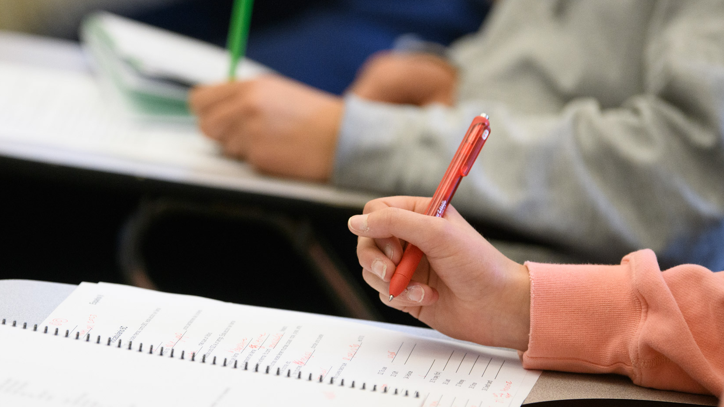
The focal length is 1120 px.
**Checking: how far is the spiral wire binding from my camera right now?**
64.3 centimeters

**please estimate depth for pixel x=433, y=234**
66.0 centimeters

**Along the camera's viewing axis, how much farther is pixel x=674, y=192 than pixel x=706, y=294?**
21.3 centimeters

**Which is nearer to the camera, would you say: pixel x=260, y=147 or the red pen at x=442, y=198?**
the red pen at x=442, y=198

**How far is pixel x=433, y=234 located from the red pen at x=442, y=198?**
3.4 centimeters

